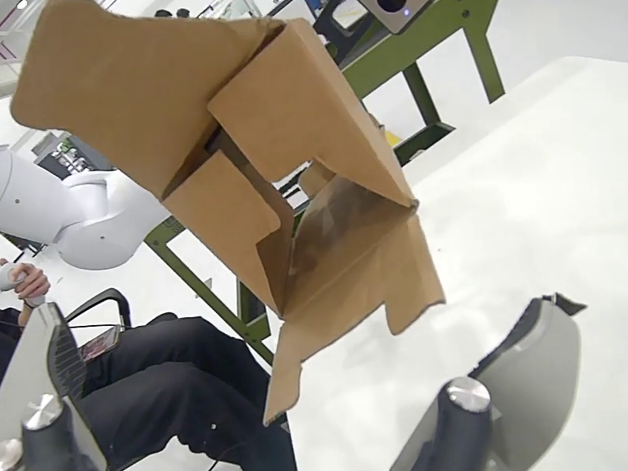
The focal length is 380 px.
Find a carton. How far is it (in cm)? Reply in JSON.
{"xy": [206, 111], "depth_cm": 12.8}
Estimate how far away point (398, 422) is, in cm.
36.1
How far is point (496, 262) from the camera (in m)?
0.398
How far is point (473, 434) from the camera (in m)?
0.069
